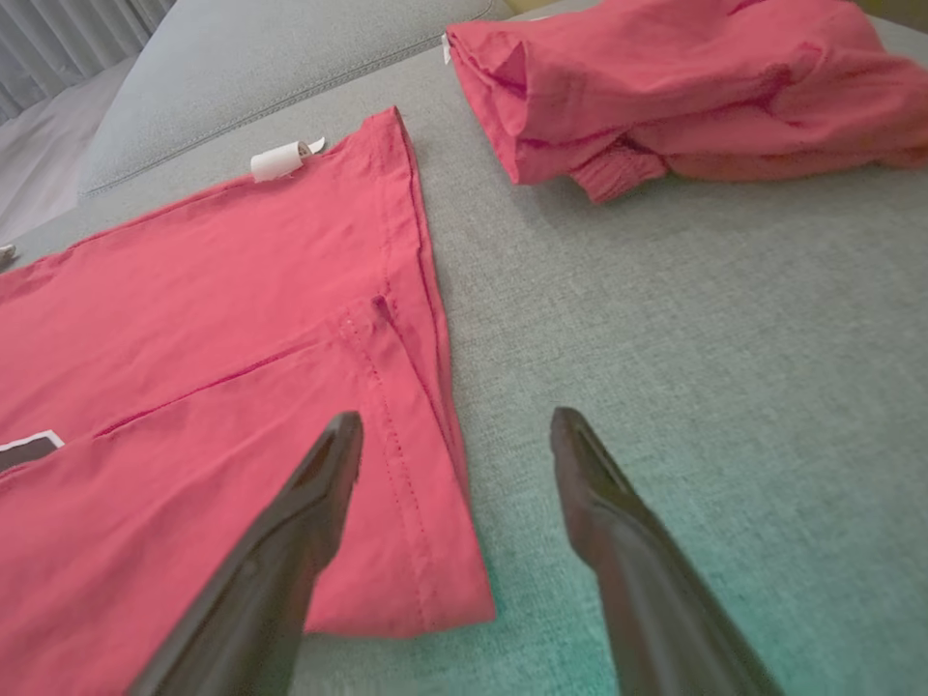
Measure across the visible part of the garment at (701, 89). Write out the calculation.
Actual size ≈ 14.5 cm
Endpoints: (476, 114), (918, 66)
Size in pixels = √((918 − 476)² + (114 − 66)²) = 445 px
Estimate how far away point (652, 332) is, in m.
0.144
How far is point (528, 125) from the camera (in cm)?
15.1
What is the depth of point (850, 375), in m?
0.122
